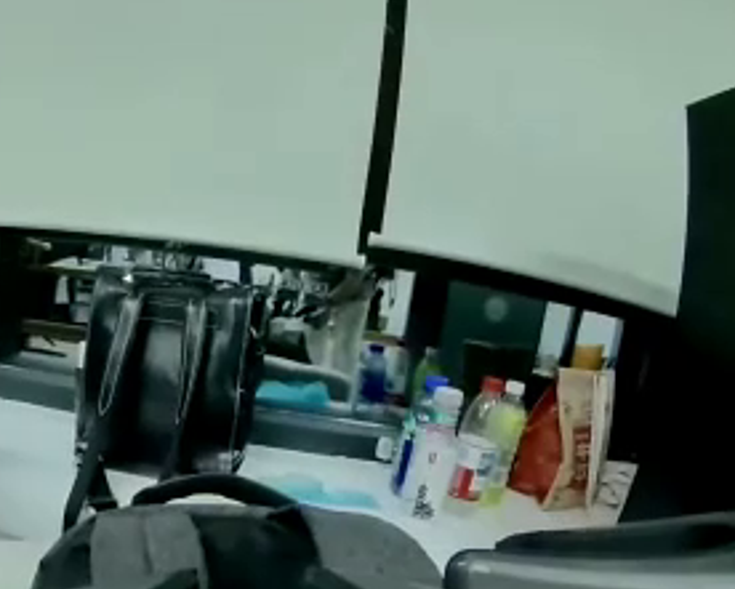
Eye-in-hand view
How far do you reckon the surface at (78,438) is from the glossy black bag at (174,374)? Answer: 0.204 metres
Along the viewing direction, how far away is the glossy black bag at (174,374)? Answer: 0.492 metres
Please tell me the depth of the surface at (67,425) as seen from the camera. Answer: 0.563 metres
